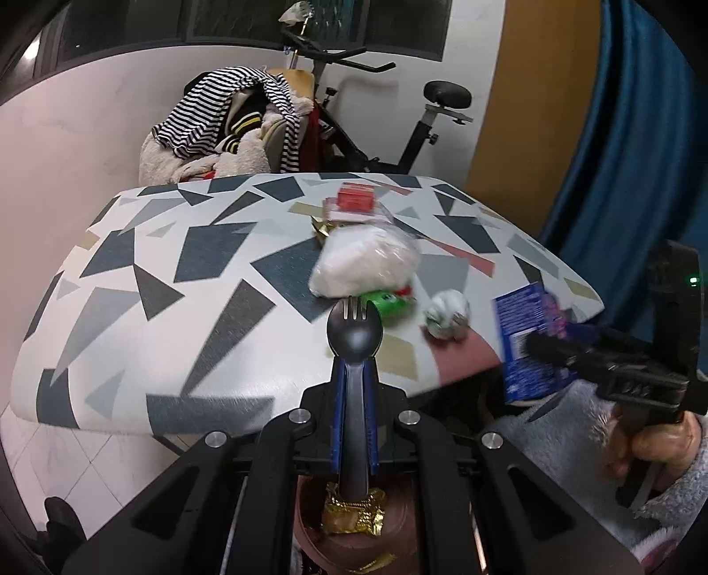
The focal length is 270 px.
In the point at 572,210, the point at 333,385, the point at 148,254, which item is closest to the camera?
the point at 333,385

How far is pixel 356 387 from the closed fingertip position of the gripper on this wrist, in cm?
2.5

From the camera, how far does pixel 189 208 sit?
43.0 centimetres

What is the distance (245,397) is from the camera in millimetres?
200

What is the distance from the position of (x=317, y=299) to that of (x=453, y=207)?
43.8 cm

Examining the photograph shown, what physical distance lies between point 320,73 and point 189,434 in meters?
1.384

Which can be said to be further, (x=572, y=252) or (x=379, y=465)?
(x=572, y=252)

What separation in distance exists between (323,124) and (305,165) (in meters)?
0.292

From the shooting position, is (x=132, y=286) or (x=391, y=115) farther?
(x=391, y=115)

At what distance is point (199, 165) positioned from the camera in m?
0.718

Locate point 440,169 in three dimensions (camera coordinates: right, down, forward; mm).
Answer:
(454, -641, 1242)

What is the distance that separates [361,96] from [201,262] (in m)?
1.360

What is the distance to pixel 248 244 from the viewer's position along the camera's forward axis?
1.179 ft

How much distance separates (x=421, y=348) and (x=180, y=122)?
3.346ft

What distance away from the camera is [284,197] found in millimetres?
498

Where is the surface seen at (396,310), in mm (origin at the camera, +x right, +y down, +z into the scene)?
(45, 17, 272)

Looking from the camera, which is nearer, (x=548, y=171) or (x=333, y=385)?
(x=333, y=385)

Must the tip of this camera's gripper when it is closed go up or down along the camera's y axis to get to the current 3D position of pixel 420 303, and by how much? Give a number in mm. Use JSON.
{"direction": "up", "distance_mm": 24}

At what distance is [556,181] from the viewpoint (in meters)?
0.584

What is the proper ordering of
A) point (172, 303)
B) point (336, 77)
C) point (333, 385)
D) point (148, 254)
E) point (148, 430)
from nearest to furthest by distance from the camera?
point (333, 385)
point (148, 430)
point (172, 303)
point (148, 254)
point (336, 77)

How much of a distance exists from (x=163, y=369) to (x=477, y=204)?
0.727 metres

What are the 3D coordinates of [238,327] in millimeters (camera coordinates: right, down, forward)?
(-111, 33, 250)

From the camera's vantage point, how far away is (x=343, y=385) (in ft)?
0.327

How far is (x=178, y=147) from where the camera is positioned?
696 millimetres

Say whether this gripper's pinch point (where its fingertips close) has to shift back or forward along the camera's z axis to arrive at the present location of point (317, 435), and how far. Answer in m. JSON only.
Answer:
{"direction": "back", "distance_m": 0.056}

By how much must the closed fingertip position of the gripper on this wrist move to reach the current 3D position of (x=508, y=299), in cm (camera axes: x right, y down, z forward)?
(11.7, -3.1, 4.9)

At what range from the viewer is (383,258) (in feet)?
0.826
